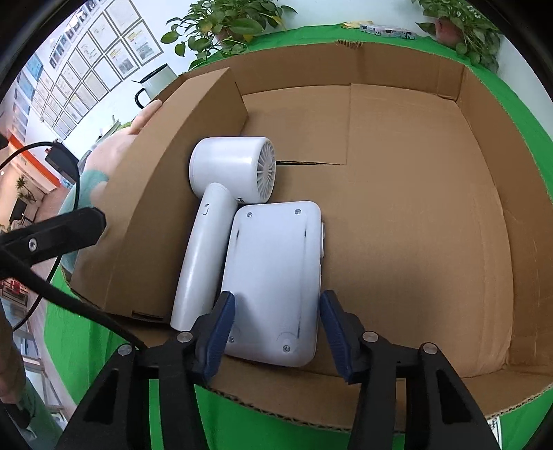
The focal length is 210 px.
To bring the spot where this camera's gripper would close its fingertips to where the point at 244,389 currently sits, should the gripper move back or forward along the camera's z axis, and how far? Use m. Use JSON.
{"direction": "back", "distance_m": 0.044}

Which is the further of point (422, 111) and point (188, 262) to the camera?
point (422, 111)

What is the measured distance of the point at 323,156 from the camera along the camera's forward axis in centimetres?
19.6

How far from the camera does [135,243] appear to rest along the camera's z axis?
113 millimetres

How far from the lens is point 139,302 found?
11.5 cm

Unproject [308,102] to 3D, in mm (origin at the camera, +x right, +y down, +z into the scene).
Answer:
(42, -186, 243)

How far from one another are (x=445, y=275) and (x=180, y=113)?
0.825ft

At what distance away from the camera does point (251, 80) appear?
0.269 meters

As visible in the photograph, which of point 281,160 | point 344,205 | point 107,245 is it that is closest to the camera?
point 107,245

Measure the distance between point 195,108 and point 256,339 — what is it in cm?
18.3

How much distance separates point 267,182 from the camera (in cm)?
16.6

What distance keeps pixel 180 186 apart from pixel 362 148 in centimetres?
17.2

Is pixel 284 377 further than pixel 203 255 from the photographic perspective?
No

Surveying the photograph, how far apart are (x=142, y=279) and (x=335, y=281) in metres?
0.132

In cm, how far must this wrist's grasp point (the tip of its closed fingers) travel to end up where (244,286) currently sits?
2.3

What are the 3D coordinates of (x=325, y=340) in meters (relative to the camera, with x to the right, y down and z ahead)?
(0.032, 0.067, 0.129)

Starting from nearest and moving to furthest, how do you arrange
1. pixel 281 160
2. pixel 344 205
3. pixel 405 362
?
1. pixel 405 362
2. pixel 344 205
3. pixel 281 160

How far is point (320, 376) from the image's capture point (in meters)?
0.116

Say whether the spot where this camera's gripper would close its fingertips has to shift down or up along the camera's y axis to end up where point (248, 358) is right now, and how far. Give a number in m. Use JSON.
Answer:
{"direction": "down", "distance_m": 0.034}

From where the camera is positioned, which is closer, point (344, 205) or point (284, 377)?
point (284, 377)

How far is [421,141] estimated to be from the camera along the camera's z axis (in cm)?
17.3

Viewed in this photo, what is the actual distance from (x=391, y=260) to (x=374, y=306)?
0.035m

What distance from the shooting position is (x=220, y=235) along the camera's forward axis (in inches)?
5.81

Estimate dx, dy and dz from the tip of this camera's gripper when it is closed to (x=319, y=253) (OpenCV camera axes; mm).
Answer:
(25, -29, 3)

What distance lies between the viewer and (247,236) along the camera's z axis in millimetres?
145

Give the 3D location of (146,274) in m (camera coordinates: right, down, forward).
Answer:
(-0.088, 0.022, 0.122)

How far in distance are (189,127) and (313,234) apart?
0.131 meters
